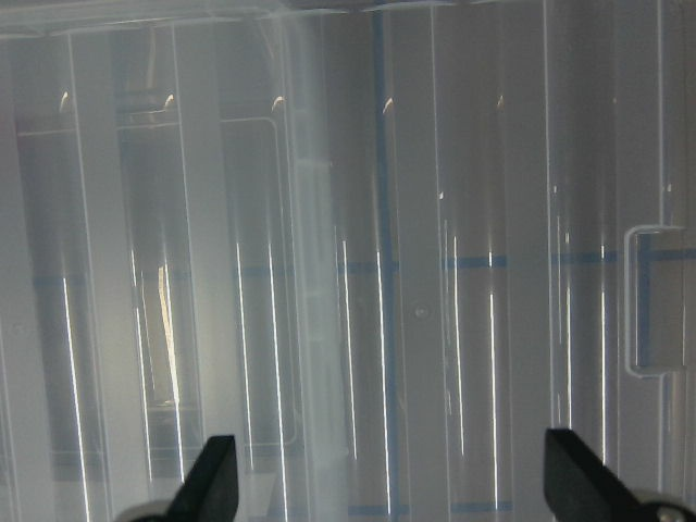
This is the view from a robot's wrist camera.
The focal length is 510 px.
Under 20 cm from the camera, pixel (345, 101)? No.
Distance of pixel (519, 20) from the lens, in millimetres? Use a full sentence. Measured from the camera, pixel (519, 20) is 453 mm away.
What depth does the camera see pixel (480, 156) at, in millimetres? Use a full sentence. Along the camera's viewing axis, pixel (480, 156) is 464 mm out.
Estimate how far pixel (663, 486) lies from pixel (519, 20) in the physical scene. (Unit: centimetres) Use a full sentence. Going straight from pixel (519, 20) to pixel (663, 486) covers 46.2 cm.
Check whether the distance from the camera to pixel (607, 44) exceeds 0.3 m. Yes.
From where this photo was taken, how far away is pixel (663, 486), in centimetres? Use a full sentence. The camera sees pixel (663, 486) at a depth of 48.6 cm.
